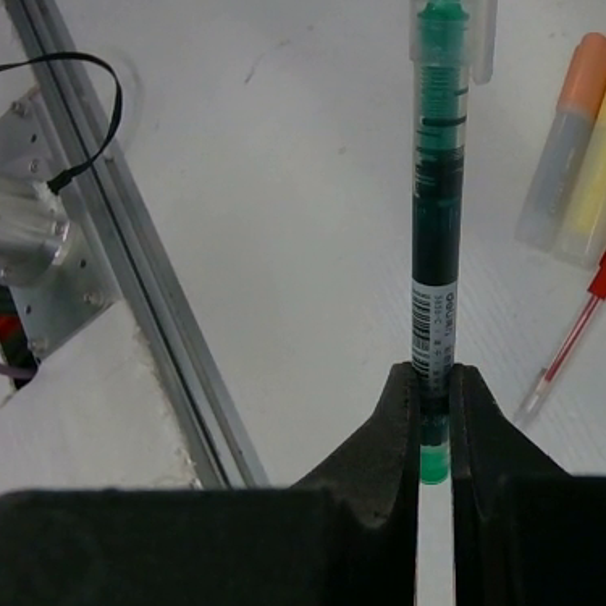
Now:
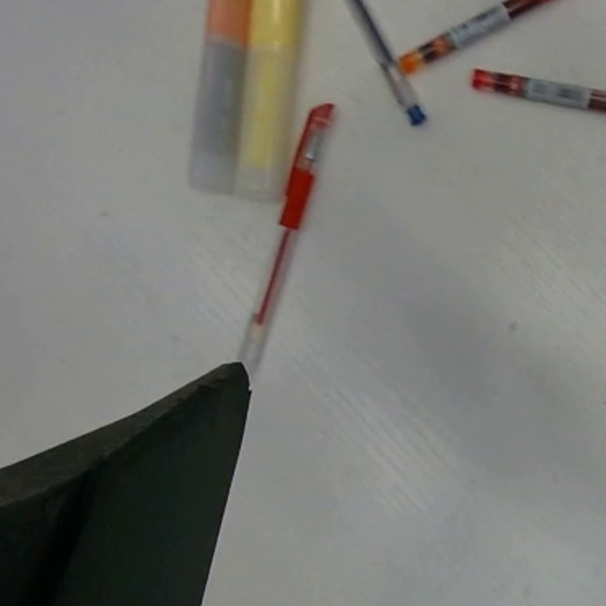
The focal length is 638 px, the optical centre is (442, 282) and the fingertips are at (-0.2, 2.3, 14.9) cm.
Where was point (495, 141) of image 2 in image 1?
out of view
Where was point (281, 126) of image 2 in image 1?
out of view
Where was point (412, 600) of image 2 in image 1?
out of view
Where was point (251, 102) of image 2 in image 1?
[588, 172]
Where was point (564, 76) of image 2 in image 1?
out of view
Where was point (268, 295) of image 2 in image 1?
[563, 356]
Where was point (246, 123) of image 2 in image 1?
[579, 190]
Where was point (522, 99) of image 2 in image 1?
out of view
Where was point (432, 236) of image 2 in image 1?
out of view
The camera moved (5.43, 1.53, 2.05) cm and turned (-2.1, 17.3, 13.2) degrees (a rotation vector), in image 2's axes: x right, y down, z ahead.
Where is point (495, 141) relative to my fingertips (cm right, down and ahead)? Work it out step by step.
Match in image 1: out of view, so can't triangulate
Estimated depth ~ 31.8 cm
Right of the camera = (x - centre x) * depth / focal length = (495 - 442) * 31.8 / 638 = 2.6 cm
Down from the camera = (y - centre y) * depth / focal length = (141 - 282) * 31.8 / 638 = -7.0 cm
Offset = (right, down, depth) - fingertips = (2.6, -7.0, 31.8) - (-0.2, 2.3, 14.9) = (2.8, -9.3, 16.9) cm
If I closed now, would that point be between the fingertips? no
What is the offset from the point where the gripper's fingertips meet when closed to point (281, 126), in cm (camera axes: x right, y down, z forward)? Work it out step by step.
Match in image 1: out of view, so can't triangulate
Estimated depth ~ 31.8 cm
Right of the camera = (x - centre x) * depth / focal length = (281 - 442) * 31.8 / 638 = -8.0 cm
Down from the camera = (y - centre y) * depth / focal length = (126 - 282) * 31.8 / 638 = -7.8 cm
Offset = (right, down, depth) - fingertips = (-8.0, -7.8, 31.8) - (-0.2, 2.3, 14.9) = (-7.8, -10.1, 16.9) cm
If I closed now, would that point be between the fingertips? no
